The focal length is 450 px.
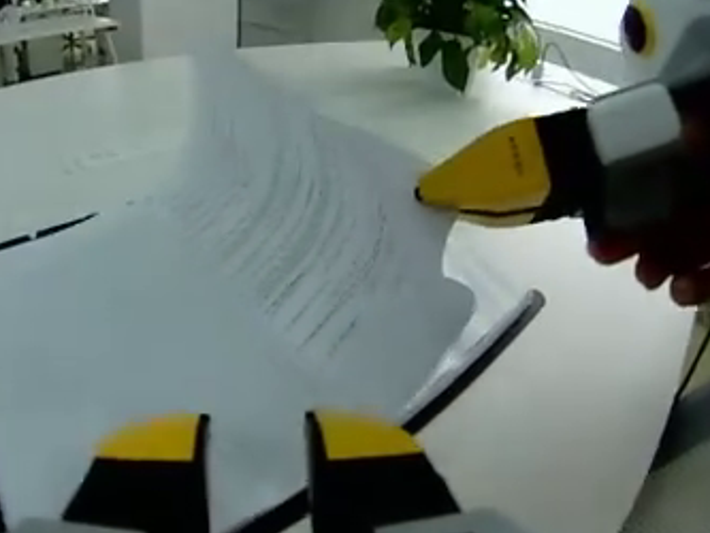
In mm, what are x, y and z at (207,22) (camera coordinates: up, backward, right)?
(1637, -2570, -938)

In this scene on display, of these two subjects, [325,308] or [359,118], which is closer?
[325,308]

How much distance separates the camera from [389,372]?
258 millimetres

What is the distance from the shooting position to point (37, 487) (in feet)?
0.526

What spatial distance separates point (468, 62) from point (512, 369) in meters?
0.662

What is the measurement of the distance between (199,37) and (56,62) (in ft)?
7.856

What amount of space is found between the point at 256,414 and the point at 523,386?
0.552 ft

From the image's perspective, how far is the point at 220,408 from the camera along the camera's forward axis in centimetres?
22.3

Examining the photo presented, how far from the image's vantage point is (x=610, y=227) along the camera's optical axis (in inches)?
5.83

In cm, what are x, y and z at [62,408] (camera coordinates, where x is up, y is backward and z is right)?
(-8.5, -20.1, -15.4)

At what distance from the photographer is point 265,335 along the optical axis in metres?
0.268

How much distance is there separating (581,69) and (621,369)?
7.421ft

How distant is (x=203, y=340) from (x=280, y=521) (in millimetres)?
121

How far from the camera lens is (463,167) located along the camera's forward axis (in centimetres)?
15.6

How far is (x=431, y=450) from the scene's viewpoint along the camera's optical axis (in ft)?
0.752

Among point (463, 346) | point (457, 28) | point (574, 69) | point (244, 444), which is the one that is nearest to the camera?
point (244, 444)

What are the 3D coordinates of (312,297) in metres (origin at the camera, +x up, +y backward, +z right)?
(-0.020, -0.296, -0.028)

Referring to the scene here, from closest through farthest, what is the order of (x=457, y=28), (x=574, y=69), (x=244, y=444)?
(x=244, y=444) → (x=457, y=28) → (x=574, y=69)

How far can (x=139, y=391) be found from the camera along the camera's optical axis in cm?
22.2

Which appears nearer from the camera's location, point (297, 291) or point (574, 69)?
point (297, 291)

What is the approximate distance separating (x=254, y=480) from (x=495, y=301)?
0.675 ft

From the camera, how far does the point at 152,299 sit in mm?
279

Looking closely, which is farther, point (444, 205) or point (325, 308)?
point (325, 308)
